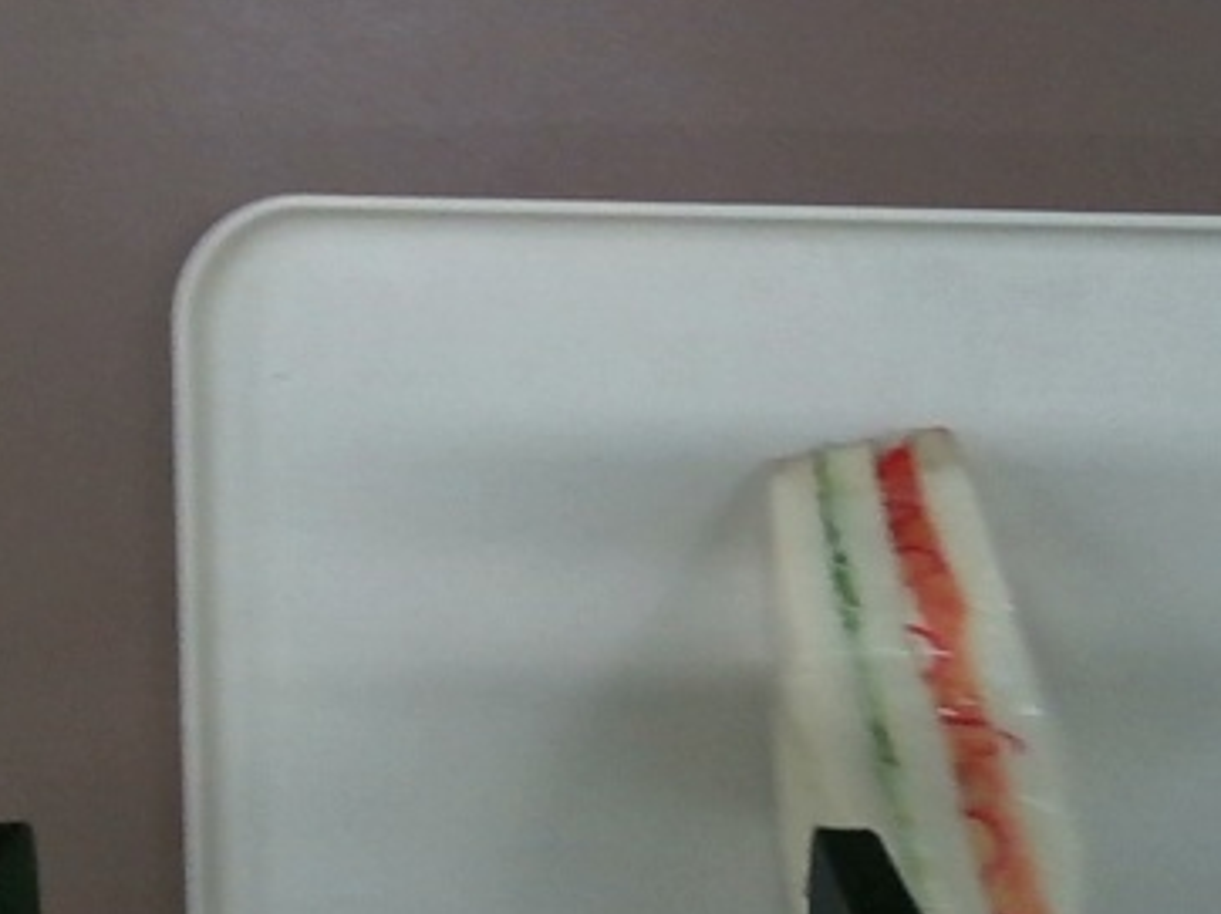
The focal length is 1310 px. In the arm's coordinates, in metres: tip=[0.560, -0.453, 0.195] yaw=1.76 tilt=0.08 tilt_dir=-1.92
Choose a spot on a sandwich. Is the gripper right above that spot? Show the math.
Sandwich: pixel (929, 713)
Where the gripper would land: (535, 530)
Offset right in the picture ≈ 0.094 m
Offset up in the picture ≈ -0.031 m
Picture right, in the arm's axes = (cos(yaw), sin(yaw)) = (cos(1.76), sin(1.76)) = (-0.188, 0.982)
Picture up, in the arm's axes = (-sin(yaw), cos(yaw)) = (-0.982, -0.188)
Move = offset right * picture right + offset up * picture up = 0.094 * (-0.188, 0.982) + (-0.031) * (-0.982, -0.188) = (0.013, 0.098) m
New position = tip + move = (0.560, -0.453) + (0.013, 0.098) = (0.573, -0.355) m
Distance to move = sqrt(0.013^2 + 0.098^2) = 0.099 m
Lined up (within 0.02 m)? 0.099 >= 0.02, so no
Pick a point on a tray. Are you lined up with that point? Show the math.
Tray: pixel (457, 544)
Where the gripper would land: (535, 530)
Offset right in the picture ≈ -0.021 m
Offset up in the picture ≈ -0.004 m
Picture right, in the arm's axes = (cos(yaw), sin(yaw)) = (cos(1.76), sin(1.76)) = (-0.188, 0.982)
Picture up, in the arm's axes = (-sin(yaw), cos(yaw)) = (-0.982, -0.188)
Move = offset right * picture right + offset up * picture up = -0.021 * (-0.188, 0.982) + (-0.004) * (-0.982, -0.188) = (0.008, -0.020) m
New position = tip + move = (0.560, -0.453) + (0.008, -0.020) = (0.568, -0.473) m
Distance to move = sqrt(0.008^2 + (-0.020)^2) = 0.022 m
Lined up (within 0.02 m)? 0.022 >= 0.02, so no
